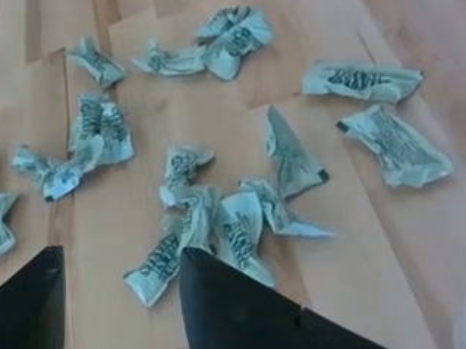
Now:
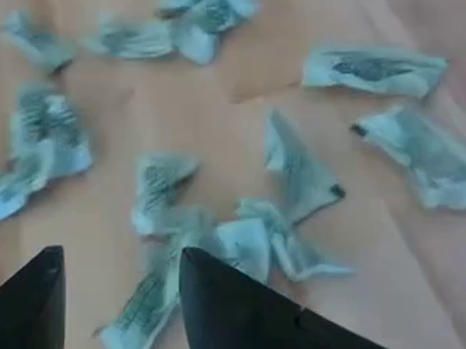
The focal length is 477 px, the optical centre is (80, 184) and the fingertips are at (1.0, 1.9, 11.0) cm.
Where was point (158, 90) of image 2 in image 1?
[190, 99]
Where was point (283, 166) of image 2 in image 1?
[275, 152]
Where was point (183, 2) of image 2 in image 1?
[215, 31]
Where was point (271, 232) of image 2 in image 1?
[263, 202]
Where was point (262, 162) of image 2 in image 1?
[265, 152]
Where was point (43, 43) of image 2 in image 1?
[102, 64]
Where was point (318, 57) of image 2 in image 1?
[316, 72]
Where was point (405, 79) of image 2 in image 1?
[383, 88]
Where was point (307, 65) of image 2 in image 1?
[306, 77]
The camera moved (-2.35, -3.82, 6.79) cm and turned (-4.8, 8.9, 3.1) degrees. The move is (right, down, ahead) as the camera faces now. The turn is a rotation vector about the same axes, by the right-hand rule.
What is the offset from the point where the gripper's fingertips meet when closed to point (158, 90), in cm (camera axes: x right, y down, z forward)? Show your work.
In image 1: (190, 99)
Lens distortion: small
Without the rotation = (190, 99) rotated by (4.8, -8.9, -3.1) degrees = (110, 56)
Disparity in x = 110 - 158 = -48 px
Pixels from centre = 110 - 80 = 30 px
Depth = (focal length × move right - pixels from centre × move ahead) / disparity = (477 × (-2.35) - 30 × 6.79) / (-48) = (-1120.95 - 203.7) / (-48) = -1324.65 / (-48) = 27.6 cm
Right of the camera = (x - centre x) × depth / focal length = (158 - 80) × 27.6 / 477 = 4.5 cm
Down from the camera = (y - centre y) × depth / focal length = (90 - 184) × 27.6 / 477 = -5.4 cm
From the fingertips = (right, down, depth) - fingertips = (4.5, -5.4, 27.6) - (1.0, 1.9, 11.0) = (3.5, -7.3, 16.6) cm
Between the fingers? no
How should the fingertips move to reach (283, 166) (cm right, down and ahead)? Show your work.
In image 1: (275, 152)
Lens distortion: small
Without the rotation = (275, 152) rotated by (4.8, -8.9, -3.1) degrees = (192, 106)
Disparity in x = 192 - 283 = -91 px
Pixels from centre = 192 - 80 = 112 px
Depth = (focal length × move right - pixels from centre × move ahead) / disparity = (477 × (-2.35) - 112 × 6.79) / (-91) = (-1120.95 - 760.48) / (-91) = -1881.43 / (-91) = 20.7 cm
Right of the camera = (x - centre x) × depth / focal length = (283 - 80) × 20.7 / 477 = 8.8 cm
Down from the camera = (y - centre y) × depth / focal length = (166 - 184) × 20.7 / 477 = -0.8 cm
From the fingertips = (right, down, depth) - fingertips = (8.8, -0.8, 20.7) - (1.0, 1.9, 11.0) = (7.8, -2.7, 9.7) cm
Between the fingers? no
